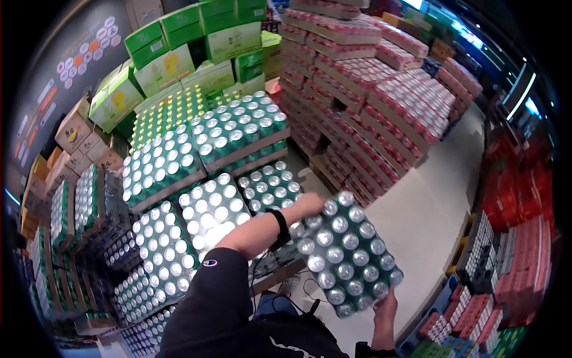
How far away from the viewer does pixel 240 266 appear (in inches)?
12.27

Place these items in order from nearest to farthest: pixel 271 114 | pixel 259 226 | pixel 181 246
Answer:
pixel 259 226 < pixel 181 246 < pixel 271 114

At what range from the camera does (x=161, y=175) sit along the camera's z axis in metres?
0.601

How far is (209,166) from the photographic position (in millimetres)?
689

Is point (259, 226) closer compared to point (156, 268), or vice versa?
point (259, 226)

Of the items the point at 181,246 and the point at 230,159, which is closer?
the point at 181,246

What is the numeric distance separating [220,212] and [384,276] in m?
0.637

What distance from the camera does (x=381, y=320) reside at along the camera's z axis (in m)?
0.365

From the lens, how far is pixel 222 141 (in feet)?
2.162

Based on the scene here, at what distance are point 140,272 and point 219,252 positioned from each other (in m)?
0.934

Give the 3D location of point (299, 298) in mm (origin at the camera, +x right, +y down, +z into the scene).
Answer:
(95, 847, 1217)

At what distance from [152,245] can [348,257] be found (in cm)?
76.3

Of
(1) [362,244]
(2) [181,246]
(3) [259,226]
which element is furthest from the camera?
(2) [181,246]

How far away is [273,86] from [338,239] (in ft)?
4.554

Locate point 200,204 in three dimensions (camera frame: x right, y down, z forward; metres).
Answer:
(-0.347, 0.073, 0.679)

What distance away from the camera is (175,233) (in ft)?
2.034

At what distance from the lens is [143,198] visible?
59.5 cm

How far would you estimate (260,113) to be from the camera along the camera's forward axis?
2.472ft

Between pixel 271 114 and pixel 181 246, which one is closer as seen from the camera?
pixel 181 246

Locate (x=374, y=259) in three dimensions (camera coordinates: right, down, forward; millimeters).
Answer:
(282, 236, 518)

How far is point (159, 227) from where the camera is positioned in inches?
24.34

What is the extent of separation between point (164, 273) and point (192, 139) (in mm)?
571

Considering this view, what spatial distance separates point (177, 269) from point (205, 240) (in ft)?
0.557
